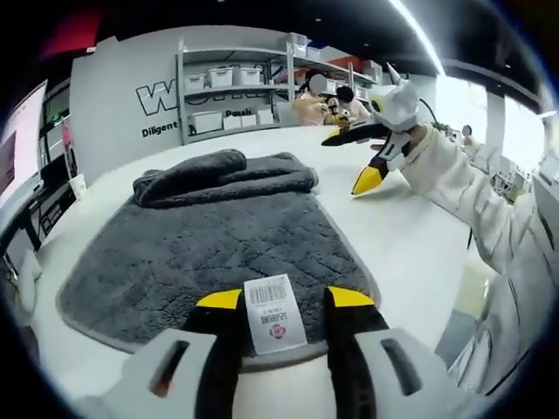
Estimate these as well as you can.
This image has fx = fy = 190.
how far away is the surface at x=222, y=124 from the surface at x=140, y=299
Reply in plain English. The straight-line distance between the surface at x=140, y=299 and the surface at x=222, y=124 is 2.525 meters.
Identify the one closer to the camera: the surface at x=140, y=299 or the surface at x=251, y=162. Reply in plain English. Of the surface at x=140, y=299 and the surface at x=251, y=162, the one in front from the camera's view is the surface at x=140, y=299.
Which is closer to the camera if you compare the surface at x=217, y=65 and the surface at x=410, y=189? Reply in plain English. Of the two, the surface at x=217, y=65 and the surface at x=410, y=189, the one nearest the camera is the surface at x=410, y=189.
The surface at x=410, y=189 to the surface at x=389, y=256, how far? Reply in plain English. The distance from the surface at x=410, y=189 to the surface at x=389, y=256 is 0.198 meters.
